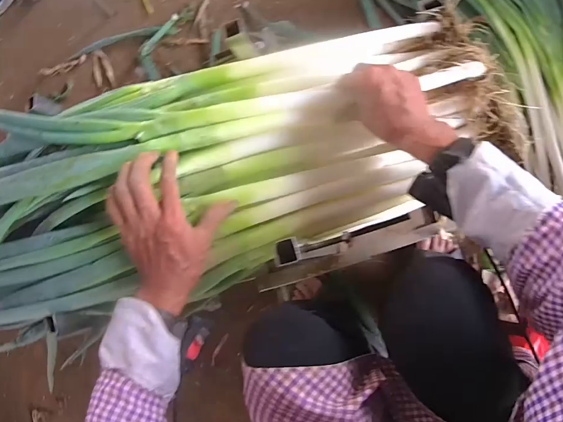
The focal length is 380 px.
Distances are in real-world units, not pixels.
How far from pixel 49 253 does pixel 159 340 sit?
0.235m

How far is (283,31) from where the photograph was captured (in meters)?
0.902

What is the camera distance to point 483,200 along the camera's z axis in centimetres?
30.2

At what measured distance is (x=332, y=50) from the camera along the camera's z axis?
49.1 centimetres

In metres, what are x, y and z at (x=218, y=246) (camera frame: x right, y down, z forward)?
(-0.075, 0.043, 0.444)

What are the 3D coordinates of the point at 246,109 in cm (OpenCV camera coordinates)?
(-4.4, -11.9, 43.8)

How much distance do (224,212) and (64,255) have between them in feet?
0.779

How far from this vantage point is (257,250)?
47.2 centimetres

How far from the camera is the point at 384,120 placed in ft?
1.230

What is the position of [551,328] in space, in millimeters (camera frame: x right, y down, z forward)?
(244, 120, 274)

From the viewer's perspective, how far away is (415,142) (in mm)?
356

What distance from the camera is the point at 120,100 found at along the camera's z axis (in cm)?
49.8

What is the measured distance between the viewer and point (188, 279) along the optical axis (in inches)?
15.93

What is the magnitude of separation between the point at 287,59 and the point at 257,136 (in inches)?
4.93

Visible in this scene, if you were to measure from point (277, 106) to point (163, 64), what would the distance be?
715 millimetres

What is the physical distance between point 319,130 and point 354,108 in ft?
0.170

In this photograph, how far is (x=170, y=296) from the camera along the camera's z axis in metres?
0.393
